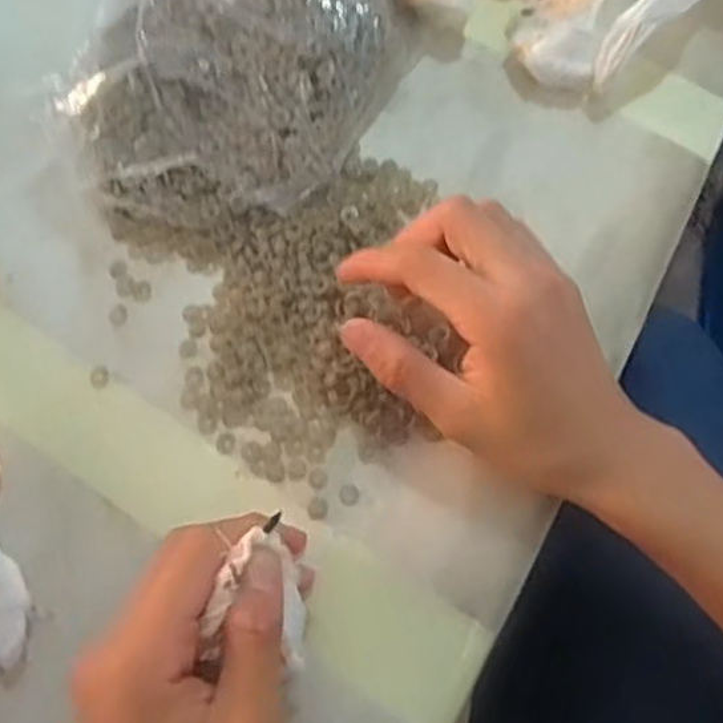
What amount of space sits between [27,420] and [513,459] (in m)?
0.222

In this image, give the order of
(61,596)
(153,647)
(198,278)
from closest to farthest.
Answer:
1. (153,647)
2. (61,596)
3. (198,278)

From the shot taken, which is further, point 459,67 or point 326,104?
point 459,67

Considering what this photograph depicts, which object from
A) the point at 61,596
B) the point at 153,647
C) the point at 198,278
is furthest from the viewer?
the point at 198,278

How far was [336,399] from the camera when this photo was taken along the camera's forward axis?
15.19 inches

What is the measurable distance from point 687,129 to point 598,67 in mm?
63

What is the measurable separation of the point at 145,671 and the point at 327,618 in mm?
87

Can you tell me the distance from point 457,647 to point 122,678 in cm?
13.8

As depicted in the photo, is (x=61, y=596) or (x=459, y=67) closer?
(x=61, y=596)

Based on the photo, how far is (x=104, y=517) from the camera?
381 millimetres

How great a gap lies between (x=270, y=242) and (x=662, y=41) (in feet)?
0.820

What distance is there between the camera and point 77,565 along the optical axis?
37.5 cm

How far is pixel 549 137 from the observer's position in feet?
1.393

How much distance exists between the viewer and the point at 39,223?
0.421m

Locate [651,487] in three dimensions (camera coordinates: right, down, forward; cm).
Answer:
(11.9, 4.7, 34.4)

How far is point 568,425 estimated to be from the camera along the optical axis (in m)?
0.334

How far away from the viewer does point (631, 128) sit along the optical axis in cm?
42.4

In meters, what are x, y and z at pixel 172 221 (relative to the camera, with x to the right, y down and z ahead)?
(-0.096, -0.073, 0.404)

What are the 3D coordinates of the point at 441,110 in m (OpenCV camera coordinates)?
(0.045, -0.142, 0.431)

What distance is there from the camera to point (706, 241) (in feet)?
3.718

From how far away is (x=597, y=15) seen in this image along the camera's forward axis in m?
0.414

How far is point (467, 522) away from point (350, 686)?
80 millimetres
